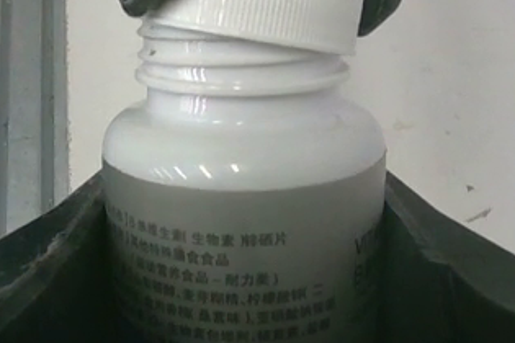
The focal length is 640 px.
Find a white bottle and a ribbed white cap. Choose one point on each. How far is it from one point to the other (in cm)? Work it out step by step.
White bottle: at (246, 175), depth ≈ 9.6 cm
Ribbed white cap: at (290, 5), depth ≈ 9.6 cm
Offset across the image ≈ 2.6 cm
Depth offset = 9.6 - 9.6 = 0.0 cm
Straight-line distance = √(offset across the image² + depth offset²) = √(2.6² + 0.0²) = 2.6 cm
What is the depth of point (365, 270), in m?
0.109
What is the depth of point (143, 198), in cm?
10.1
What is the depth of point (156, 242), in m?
0.101
